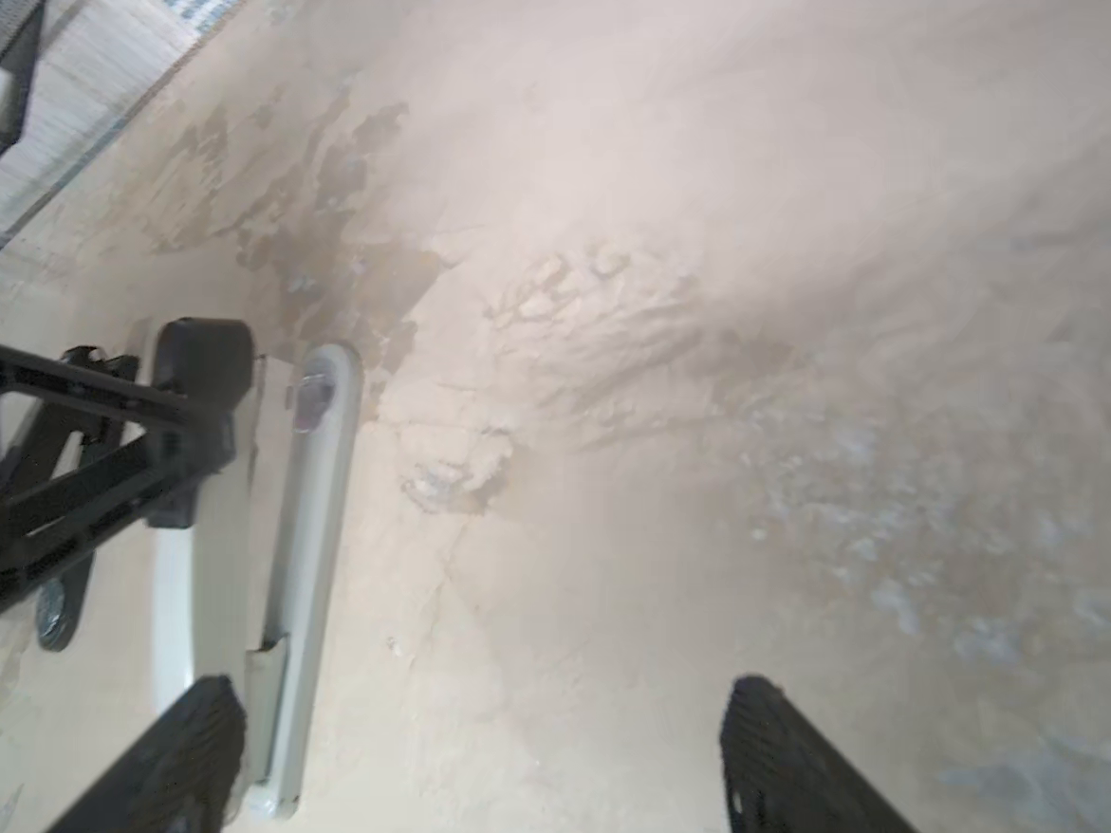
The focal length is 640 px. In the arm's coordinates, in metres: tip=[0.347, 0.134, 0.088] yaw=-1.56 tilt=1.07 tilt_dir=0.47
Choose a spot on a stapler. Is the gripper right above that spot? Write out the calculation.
Stapler: pixel (314, 546)
Spot straight below the gripper: (676, 705)
Gap right in the picture ≈ -0.127 m
Gap up in the picture ≈ 0.046 m
Picture right, in the arm's axes = (cos(yaw), sin(yaw)) = (cos(-1.56), sin(-1.56)) = (0.011, -1.000)
Picture up, in the arm's axes = (-sin(yaw), cos(yaw)) = (1.000, 0.011)
Move = gap right * picture right + gap up * picture up = -0.127 * (0.011, -1.000) + 0.046 * (1.000, 0.011) = (0.045, 0.128) m
Goal = tip + move = (0.347, 0.134) + (0.045, 0.128) = (0.392, 0.262) m
Length of the move = sqrt(0.045^2 + 0.128^2) = 0.136 m
Lined up (within 0.02 m)? 0.136 >= 0.02, so no
